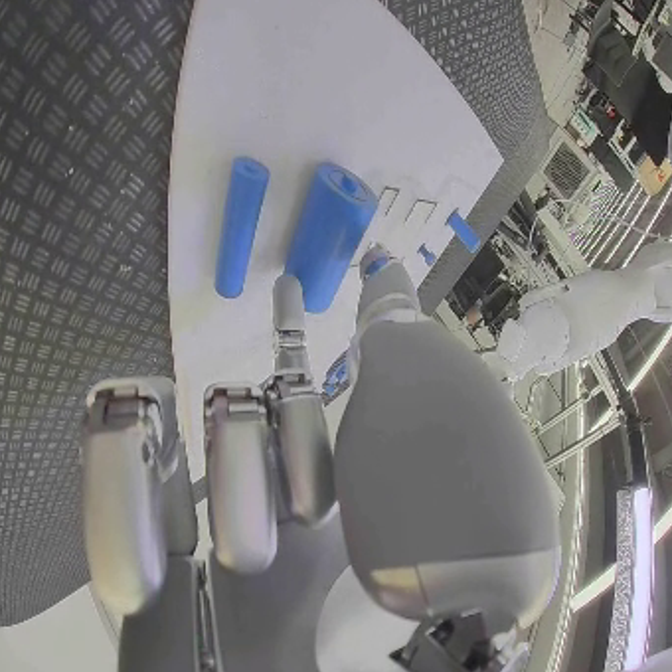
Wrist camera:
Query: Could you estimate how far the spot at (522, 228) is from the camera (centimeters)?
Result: 67 centimeters
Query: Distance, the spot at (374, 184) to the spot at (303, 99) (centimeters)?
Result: 8 centimeters
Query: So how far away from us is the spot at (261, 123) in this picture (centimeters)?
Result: 9 centimeters
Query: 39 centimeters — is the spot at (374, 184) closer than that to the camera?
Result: yes
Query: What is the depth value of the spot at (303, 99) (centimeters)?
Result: 9 centimeters
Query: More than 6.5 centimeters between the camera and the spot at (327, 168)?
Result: yes
